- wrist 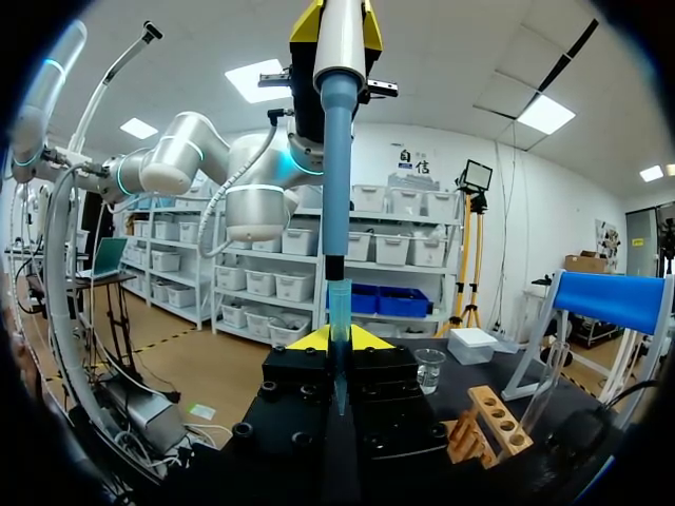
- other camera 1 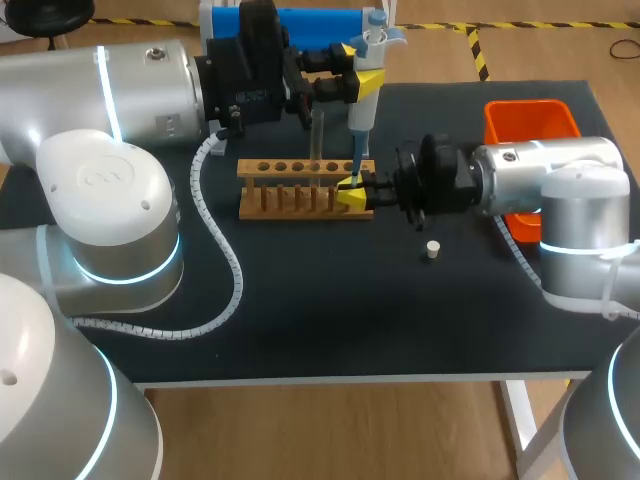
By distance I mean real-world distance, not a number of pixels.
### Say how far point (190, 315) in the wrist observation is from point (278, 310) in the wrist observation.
1.14m

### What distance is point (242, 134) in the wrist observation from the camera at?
2.70m

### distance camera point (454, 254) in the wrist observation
2.09m

